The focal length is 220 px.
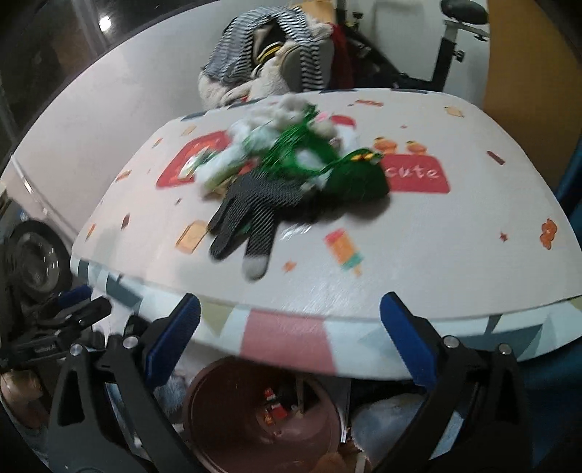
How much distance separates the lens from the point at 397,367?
13.7cm

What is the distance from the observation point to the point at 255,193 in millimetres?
236

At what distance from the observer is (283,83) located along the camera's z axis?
60.4 centimetres

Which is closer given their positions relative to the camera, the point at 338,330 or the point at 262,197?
the point at 338,330

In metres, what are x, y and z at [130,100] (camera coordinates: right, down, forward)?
(-0.803, -0.663, 0.750)

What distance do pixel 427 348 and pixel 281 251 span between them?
0.563 feet

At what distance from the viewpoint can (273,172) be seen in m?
0.244

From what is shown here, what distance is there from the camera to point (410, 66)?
2.764 ft

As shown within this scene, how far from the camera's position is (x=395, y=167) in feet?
0.838

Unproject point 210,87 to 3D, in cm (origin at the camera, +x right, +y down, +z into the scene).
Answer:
(-36.5, -66.2, 81.4)

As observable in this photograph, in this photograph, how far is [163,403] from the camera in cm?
32.3

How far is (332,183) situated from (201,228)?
172 mm

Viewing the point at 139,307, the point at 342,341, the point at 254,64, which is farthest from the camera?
the point at 254,64

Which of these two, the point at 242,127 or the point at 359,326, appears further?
the point at 242,127

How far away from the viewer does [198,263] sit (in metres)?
0.239

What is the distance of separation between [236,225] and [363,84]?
3.478ft

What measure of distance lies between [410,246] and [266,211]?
0.151 m

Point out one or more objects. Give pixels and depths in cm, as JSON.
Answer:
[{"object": "brown round bin", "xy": [262, 411], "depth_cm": 41.6}, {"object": "black dotted glove", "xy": [251, 215], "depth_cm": 23.9}]
